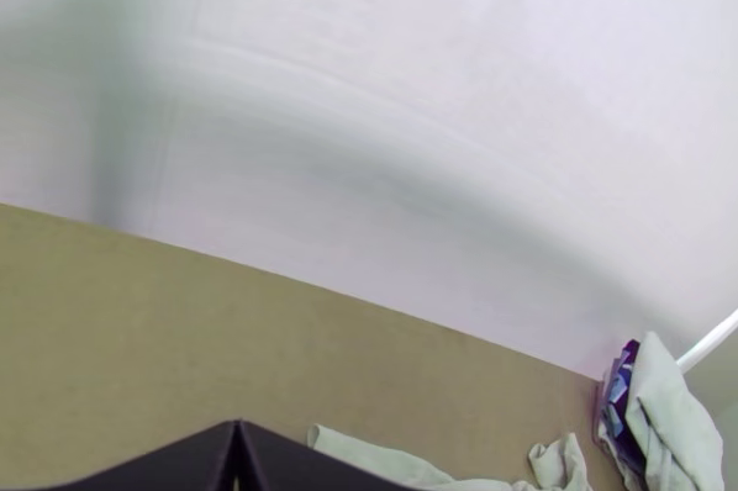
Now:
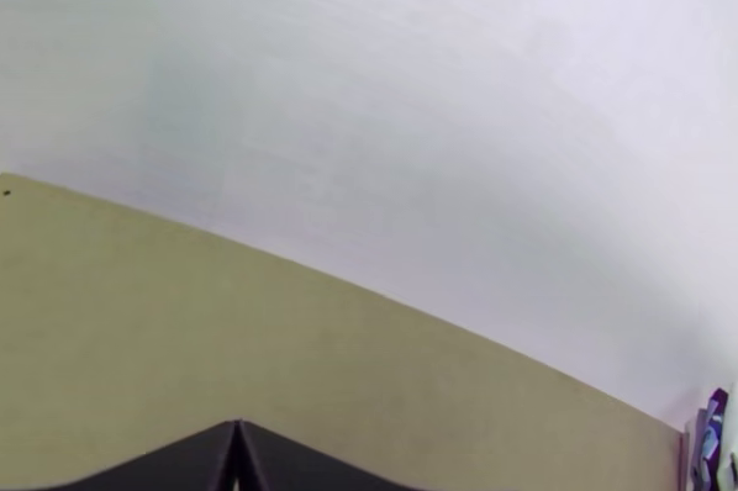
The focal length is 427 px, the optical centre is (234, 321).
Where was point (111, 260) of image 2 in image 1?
[77, 266]
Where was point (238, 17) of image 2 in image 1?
[155, 81]
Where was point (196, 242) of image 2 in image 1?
[137, 248]
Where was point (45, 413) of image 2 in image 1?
[39, 371]
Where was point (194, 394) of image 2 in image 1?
[136, 352]
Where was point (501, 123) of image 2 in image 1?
[367, 136]
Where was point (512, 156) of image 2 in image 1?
[380, 159]
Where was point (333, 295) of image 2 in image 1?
[238, 279]
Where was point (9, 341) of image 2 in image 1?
[11, 326]
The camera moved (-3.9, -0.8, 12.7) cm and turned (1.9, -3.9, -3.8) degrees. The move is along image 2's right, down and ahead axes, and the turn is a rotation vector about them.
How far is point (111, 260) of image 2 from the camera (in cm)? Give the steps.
Same point in image 1: (77, 266)
Lens distortion: too large to triangulate
Depth ≈ 29.6 cm
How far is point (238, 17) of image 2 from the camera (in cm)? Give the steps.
Same point in image 1: (155, 81)
Lens distortion: too large to triangulate
Depth ≈ 24.9 cm
